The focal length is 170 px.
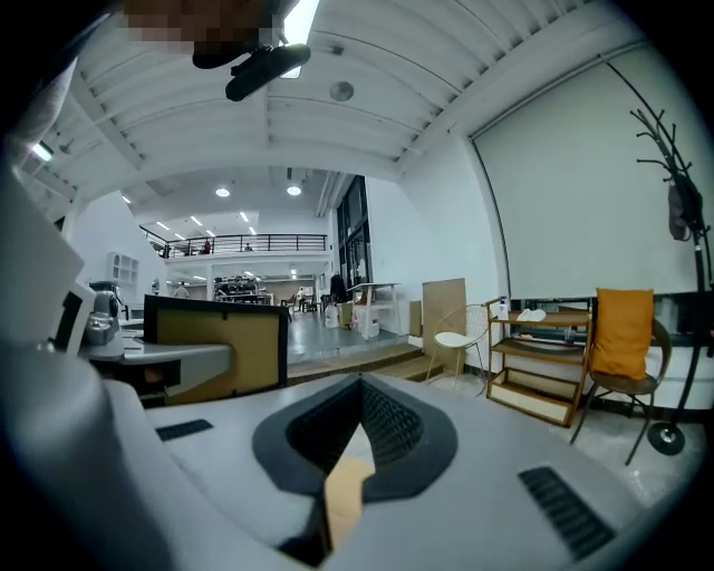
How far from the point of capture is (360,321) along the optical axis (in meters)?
2.579

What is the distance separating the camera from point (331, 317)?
3.389m

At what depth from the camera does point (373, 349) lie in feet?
6.812

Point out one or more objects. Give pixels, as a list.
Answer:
- orange cushion (621, 336)
- low shelf (548, 375)

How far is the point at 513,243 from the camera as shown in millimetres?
1220

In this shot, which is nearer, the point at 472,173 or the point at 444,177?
the point at 472,173

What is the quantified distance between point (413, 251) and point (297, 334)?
2.418 m

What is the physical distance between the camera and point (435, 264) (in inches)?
76.33

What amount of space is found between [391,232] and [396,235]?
186 mm

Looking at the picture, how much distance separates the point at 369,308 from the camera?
222.6cm

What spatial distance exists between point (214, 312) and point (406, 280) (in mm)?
2500

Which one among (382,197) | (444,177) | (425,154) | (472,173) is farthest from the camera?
(382,197)

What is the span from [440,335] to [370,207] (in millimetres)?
2944

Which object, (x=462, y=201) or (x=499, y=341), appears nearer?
(x=499, y=341)

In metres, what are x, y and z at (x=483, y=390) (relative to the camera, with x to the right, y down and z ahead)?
(1.079, 0.889, 1.146)

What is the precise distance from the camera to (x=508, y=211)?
1.223 meters

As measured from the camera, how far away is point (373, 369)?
1.704 meters

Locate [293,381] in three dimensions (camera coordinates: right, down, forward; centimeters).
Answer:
(-62.2, 87.1, 141.1)
